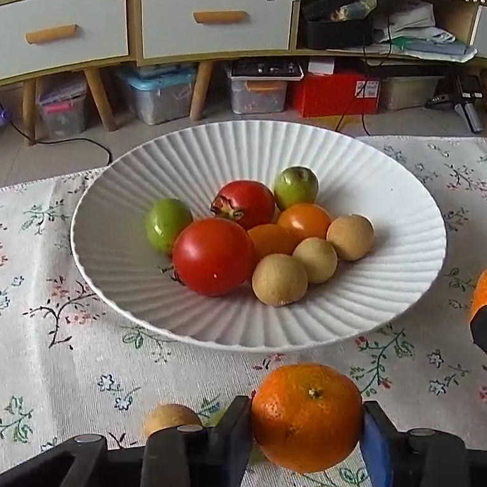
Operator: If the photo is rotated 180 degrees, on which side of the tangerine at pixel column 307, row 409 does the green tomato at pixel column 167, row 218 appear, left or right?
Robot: right
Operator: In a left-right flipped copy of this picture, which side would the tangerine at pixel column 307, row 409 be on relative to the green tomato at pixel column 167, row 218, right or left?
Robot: left
